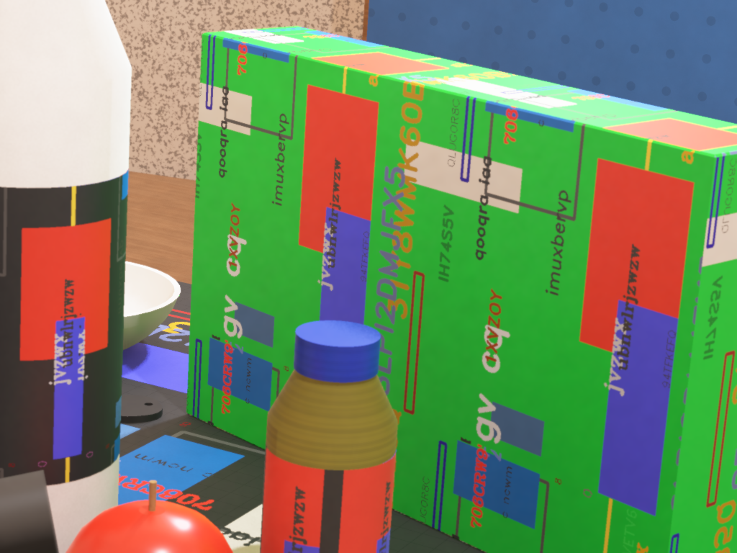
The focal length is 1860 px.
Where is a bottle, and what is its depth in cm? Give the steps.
Position in the image: (330, 447)
Opposite edges: (266, 434), (396, 441)
Apparent size = √((396 - 266)² + (441 - 434)²) = 130 px
Physical size ≈ 4.6 cm
Distance = focal length · physical size / apparent size = 1860 · 4.6 / 130 = 65.8 cm
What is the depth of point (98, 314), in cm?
66.3
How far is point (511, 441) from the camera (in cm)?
71.3
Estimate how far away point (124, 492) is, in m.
0.767
